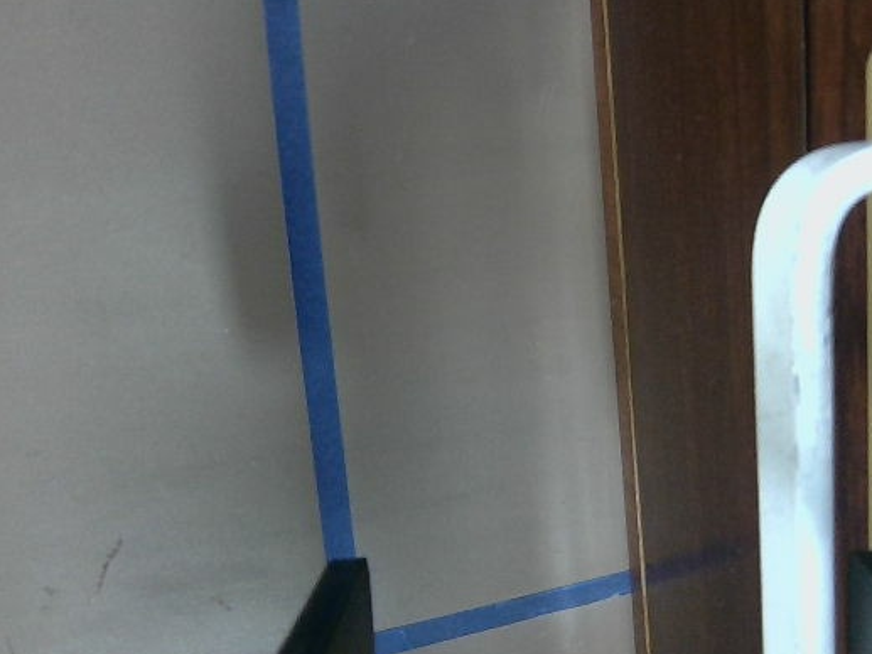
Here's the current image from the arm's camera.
Prompt: Does the left half of the photo contain less or more of the pale bent metal handle at [793, 388] than the right half?
Response: less

Prompt: If you counted objects on each side of the photo's vertical midline, which side's count, right or left, would leave out the pale bent metal handle at [793, 388]?
Response: left

